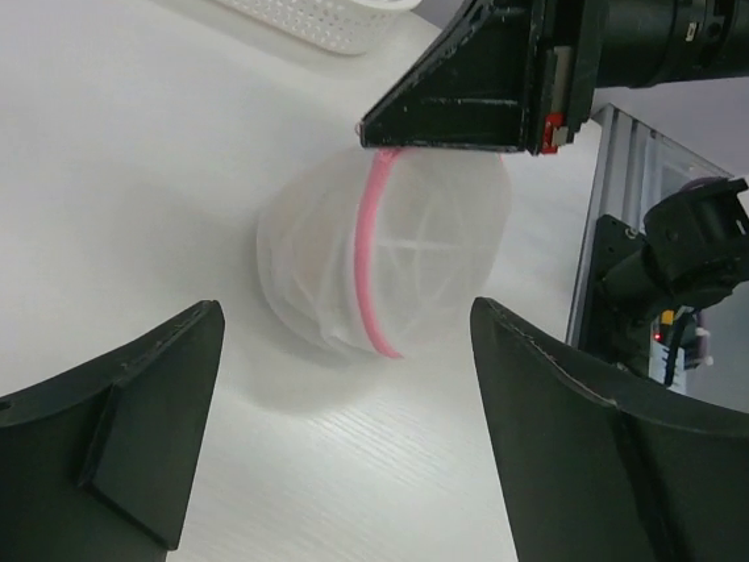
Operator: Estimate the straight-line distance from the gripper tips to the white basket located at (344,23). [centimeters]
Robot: 44.4
